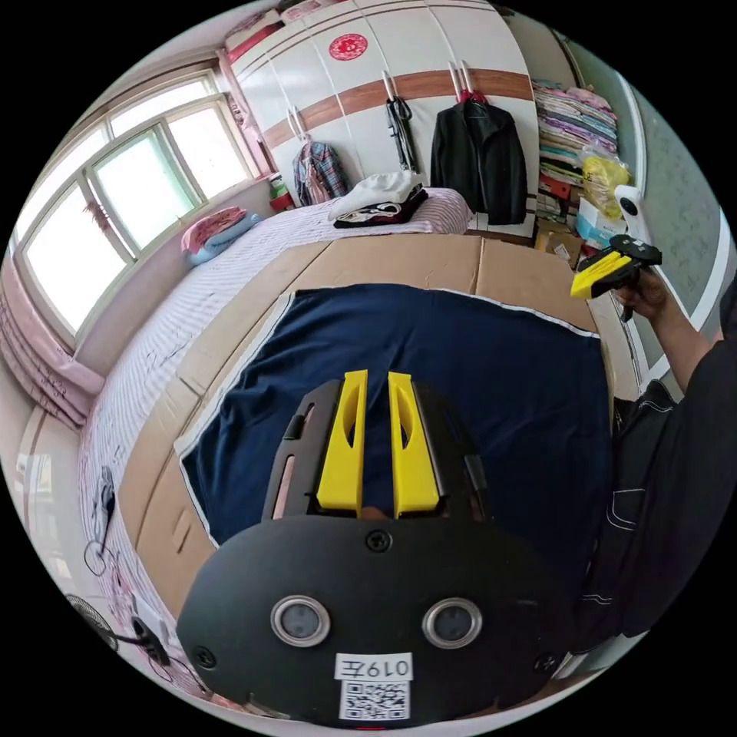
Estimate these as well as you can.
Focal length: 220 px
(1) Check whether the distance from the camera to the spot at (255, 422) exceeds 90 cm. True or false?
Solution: False
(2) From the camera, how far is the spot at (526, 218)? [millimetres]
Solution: Looks like 1600 mm.
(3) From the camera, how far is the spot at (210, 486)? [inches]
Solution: About 13.9 in from the camera.
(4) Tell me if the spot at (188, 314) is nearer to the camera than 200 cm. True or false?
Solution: True
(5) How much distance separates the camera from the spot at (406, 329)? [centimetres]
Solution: Roughly 45.5 cm.
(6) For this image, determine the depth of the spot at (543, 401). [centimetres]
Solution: Roughly 30.0 cm.
